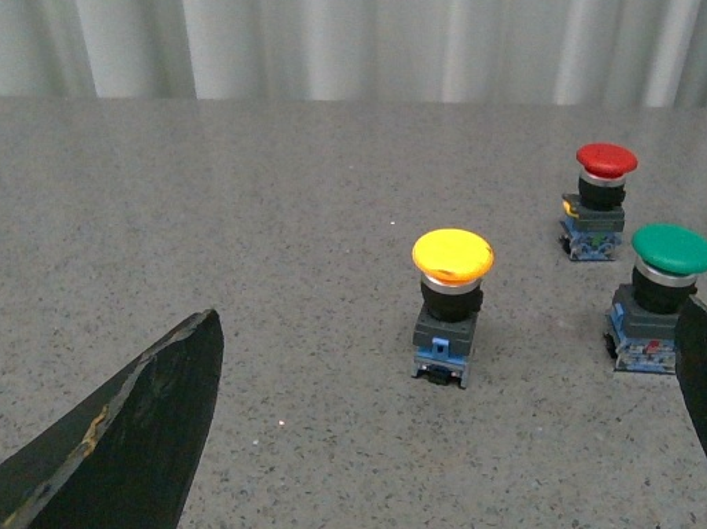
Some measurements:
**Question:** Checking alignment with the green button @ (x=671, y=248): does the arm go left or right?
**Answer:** The green button @ (x=671, y=248)? right.

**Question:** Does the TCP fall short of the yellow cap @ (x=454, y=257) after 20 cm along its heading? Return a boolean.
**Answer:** false

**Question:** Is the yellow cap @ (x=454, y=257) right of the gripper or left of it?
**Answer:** Right for the yellow cap @ (x=454, y=257).

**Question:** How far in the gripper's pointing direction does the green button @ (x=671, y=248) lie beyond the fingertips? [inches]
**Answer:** Approx. 5.7 in.

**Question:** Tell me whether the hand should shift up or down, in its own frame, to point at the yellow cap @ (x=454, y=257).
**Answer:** Move down.

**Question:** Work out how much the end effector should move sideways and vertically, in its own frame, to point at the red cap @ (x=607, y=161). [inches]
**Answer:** The gripper should go 5.2 in right and 3.2 in down.

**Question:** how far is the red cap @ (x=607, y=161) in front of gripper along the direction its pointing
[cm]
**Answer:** 24.4 cm ahead.

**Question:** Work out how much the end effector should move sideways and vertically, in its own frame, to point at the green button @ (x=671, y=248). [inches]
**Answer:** Go 5.1 in right and 3.2 in down.

